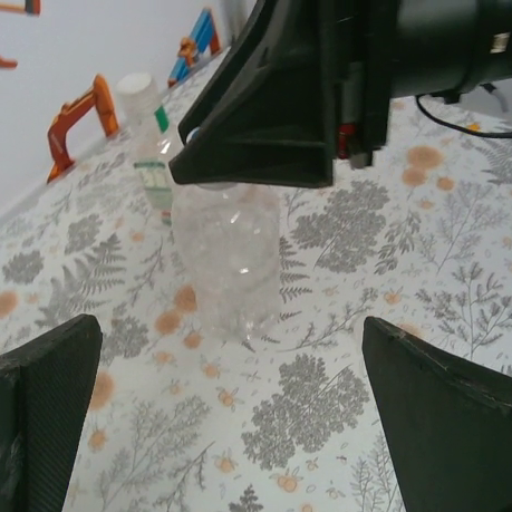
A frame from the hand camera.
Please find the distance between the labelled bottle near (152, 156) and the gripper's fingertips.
376 mm
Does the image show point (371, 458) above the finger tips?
no
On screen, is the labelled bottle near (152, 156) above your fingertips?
yes
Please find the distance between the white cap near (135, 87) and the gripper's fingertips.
355 mm
